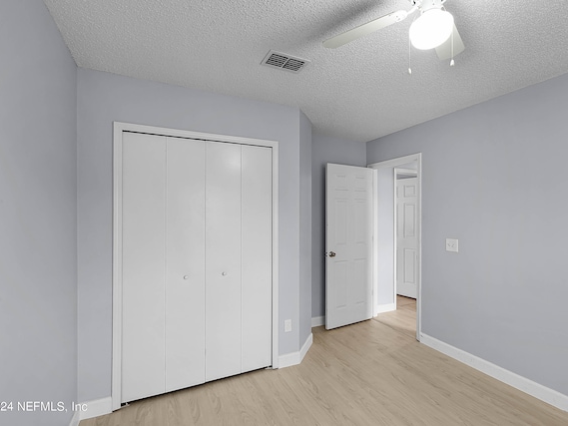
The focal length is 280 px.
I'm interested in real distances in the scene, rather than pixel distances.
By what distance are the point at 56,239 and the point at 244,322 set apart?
1554 millimetres

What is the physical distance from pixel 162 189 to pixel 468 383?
304cm

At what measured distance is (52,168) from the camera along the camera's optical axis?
5.27ft

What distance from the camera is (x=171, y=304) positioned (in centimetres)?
233

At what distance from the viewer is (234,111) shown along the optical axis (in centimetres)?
258

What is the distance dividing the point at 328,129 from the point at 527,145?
6.54 ft

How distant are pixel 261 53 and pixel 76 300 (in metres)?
2.12

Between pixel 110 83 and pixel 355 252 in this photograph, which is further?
pixel 355 252

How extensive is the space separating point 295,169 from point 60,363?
2.22 metres

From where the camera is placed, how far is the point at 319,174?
3755 mm

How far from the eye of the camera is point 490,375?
2.47 m

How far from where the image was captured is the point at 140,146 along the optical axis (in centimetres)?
226

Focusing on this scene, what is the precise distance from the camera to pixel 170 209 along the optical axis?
91.7 inches

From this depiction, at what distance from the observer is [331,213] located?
11.8 feet

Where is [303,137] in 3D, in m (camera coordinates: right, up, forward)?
(0.22, 0.80, 3.00)

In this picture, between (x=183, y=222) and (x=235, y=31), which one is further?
(x=183, y=222)

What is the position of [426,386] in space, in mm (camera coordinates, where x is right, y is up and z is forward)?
(1205, -1462, 2344)

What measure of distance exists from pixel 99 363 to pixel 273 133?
2301 millimetres

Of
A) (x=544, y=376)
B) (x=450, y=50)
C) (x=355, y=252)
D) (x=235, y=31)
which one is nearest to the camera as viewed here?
(x=450, y=50)

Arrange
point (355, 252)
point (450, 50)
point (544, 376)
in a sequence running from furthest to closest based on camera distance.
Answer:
point (355, 252) → point (544, 376) → point (450, 50)

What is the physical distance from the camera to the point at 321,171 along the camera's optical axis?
3.76m

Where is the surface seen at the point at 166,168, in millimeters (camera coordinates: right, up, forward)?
(-940, 361, 2331)

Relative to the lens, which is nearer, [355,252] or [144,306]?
[144,306]
